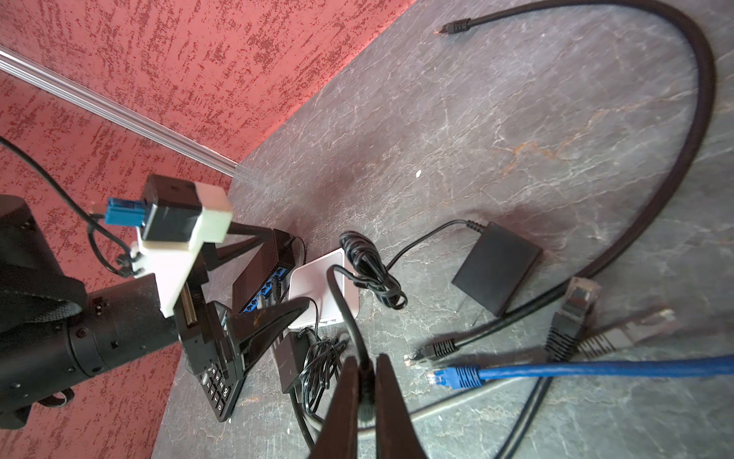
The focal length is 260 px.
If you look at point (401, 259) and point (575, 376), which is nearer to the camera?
point (575, 376)

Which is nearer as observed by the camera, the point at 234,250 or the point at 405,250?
the point at 405,250

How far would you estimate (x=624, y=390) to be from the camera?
13.1cm

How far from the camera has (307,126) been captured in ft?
1.70

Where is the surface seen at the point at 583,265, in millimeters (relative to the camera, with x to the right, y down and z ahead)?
(135, 25, 158)

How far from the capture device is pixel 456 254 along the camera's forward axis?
0.22 metres

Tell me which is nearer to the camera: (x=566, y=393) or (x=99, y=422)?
(x=566, y=393)

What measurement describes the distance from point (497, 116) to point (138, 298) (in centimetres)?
32.2

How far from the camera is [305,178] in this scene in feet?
1.47

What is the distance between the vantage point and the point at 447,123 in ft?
0.87

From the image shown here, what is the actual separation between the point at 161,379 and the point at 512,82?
87.3 centimetres

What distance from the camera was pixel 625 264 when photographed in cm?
14.5

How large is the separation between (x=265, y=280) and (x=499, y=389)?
320 mm

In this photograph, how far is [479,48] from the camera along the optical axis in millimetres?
267

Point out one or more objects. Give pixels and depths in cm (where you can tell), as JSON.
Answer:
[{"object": "white box", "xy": [317, 286], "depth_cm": 29.4}, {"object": "grey floor", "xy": [496, 119], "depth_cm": 22.9}, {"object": "thin black cable", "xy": [351, 330]}, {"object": "black switch", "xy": [260, 274], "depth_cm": 39.8}, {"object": "blue network plug", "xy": [442, 375], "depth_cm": 18.6}, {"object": "black network plug", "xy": [575, 302], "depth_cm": 14.2}]

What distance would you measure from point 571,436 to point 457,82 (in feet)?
0.92

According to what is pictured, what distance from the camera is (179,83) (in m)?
0.58

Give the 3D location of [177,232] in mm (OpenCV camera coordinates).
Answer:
(-118, 6, 165)
